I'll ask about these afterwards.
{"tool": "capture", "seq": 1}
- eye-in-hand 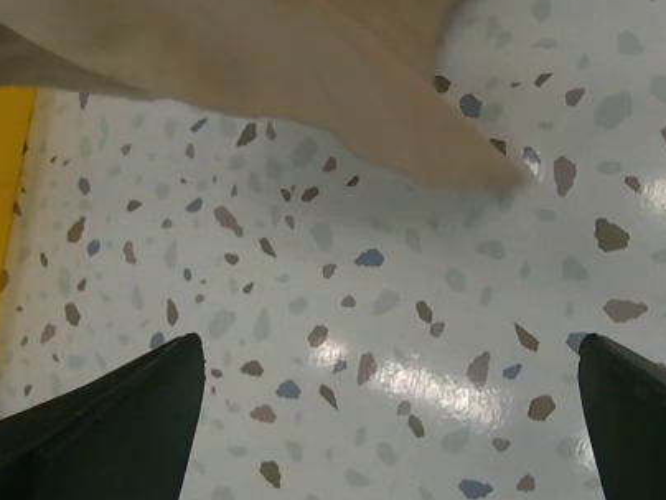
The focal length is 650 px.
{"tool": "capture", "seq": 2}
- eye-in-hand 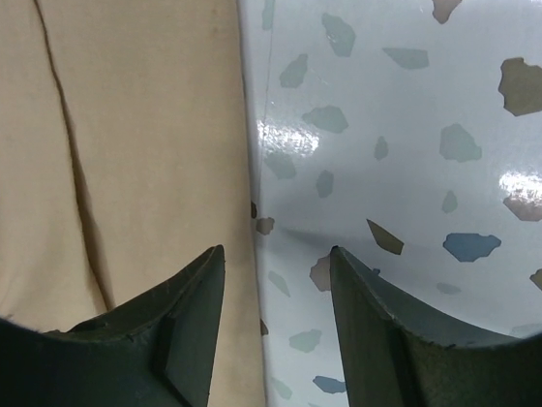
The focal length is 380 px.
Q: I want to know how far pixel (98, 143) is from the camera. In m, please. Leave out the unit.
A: 0.193
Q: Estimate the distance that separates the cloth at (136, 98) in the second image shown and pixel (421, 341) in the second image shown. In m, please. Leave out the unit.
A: 0.158
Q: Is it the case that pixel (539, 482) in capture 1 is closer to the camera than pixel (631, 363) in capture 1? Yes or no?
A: No
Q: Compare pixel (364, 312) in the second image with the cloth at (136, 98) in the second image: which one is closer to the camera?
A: pixel (364, 312) in the second image
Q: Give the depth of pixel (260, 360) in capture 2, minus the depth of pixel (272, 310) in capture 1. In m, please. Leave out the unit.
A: -0.227
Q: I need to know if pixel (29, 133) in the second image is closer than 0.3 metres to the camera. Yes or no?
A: Yes
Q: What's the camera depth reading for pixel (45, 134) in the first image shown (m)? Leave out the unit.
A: 0.567
